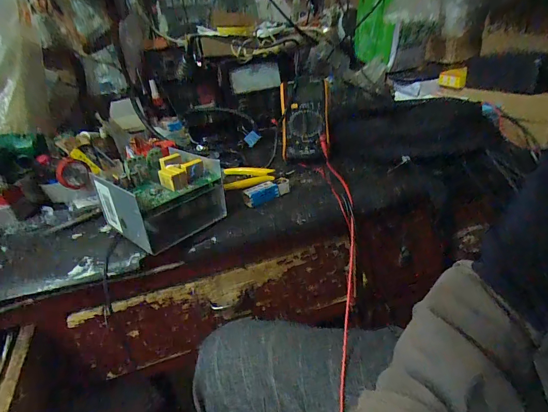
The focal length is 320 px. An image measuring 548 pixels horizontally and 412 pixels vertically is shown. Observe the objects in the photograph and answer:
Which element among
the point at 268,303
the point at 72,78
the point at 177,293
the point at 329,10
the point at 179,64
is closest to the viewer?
the point at 177,293

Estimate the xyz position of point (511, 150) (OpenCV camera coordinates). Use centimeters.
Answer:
(35.7, -8.3, 48.2)

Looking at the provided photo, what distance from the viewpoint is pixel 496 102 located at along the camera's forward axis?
49.6 centimetres

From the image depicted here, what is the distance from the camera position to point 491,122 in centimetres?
49.6

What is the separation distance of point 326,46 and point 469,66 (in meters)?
0.296

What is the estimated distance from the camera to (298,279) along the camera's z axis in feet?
1.531

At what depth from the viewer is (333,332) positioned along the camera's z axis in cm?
41.5

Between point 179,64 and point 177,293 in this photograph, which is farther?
point 179,64

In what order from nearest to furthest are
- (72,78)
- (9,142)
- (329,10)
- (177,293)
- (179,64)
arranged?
(177,293) → (9,142) → (329,10) → (72,78) → (179,64)

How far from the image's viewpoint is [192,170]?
37.5 centimetres

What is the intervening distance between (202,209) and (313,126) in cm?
27.1

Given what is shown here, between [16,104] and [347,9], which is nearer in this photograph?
[16,104]

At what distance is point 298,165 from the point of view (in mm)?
529

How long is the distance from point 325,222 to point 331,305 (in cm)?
14.0

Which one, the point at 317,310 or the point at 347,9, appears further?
the point at 347,9

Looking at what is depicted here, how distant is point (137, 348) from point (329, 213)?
0.315 meters

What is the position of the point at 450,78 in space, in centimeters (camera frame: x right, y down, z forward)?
(32.5, -23.5, 59.1)

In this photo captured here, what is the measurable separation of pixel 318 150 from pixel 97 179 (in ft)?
1.086

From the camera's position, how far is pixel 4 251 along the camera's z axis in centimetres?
41.5

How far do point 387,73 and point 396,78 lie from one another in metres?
0.028

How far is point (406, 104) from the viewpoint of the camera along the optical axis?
498 mm

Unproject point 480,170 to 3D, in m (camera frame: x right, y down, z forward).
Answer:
(0.320, -0.056, 0.496)

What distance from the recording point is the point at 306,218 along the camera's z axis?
442 millimetres
